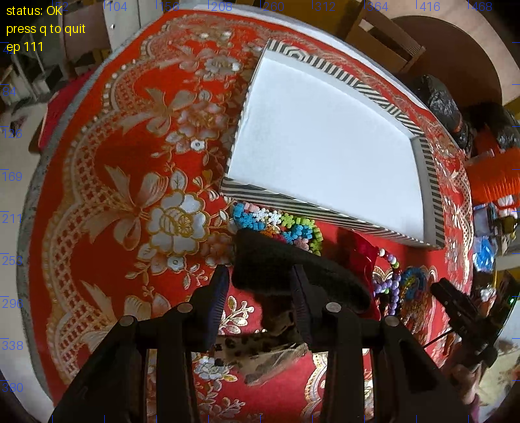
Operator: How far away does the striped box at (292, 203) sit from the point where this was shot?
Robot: 5.9 in
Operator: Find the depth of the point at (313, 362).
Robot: 6.2 in
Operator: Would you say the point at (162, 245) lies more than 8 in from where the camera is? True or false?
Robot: false
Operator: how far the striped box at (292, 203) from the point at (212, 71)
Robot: 7.6 in
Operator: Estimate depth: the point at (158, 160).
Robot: 6.1 in
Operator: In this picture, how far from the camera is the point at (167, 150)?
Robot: 6.2 in
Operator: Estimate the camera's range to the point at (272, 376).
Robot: 4.7 in
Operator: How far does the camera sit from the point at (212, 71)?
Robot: 7.6 in
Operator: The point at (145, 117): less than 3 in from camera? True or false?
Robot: false
